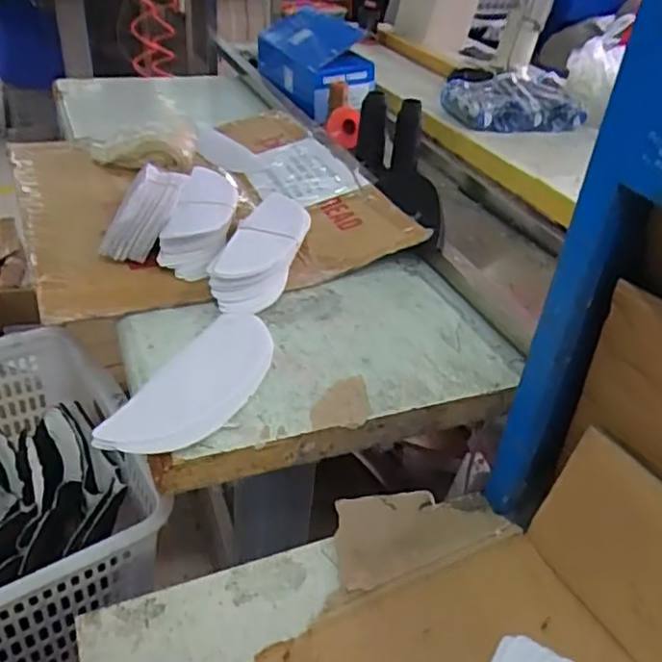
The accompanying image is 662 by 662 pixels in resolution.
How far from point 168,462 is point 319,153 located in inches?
26.66

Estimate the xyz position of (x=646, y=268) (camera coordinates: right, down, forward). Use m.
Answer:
(0.223, -0.044, 0.467)

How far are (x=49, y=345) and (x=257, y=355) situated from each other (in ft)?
1.382

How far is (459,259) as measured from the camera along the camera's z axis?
85.0 centimetres

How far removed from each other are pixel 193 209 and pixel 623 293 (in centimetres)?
55.4

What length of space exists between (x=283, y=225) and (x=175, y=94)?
2.771ft

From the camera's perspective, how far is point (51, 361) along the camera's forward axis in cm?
95.4

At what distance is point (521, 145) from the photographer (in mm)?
1120

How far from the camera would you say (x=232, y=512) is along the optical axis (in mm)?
1074

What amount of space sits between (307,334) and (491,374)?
0.672ft

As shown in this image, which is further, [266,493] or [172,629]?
[266,493]

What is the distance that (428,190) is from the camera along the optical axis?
0.934 metres

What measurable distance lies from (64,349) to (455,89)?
2.625 ft

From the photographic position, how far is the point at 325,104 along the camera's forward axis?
1311mm

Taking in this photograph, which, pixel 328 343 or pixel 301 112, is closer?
pixel 328 343

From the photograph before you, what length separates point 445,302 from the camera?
81.9cm

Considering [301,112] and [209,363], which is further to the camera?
[301,112]

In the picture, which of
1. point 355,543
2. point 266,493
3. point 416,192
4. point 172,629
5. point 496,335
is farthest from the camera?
point 266,493

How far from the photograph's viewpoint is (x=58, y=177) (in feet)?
3.343

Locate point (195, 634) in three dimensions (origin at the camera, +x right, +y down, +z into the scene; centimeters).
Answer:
(-10.3, 23.0, 50.1)

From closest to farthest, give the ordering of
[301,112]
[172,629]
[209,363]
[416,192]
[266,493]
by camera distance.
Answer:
[172,629]
[209,363]
[416,192]
[266,493]
[301,112]

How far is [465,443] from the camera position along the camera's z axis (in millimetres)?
1314

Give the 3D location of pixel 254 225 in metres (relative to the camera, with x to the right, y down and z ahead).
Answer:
(-0.098, -0.134, 0.843)
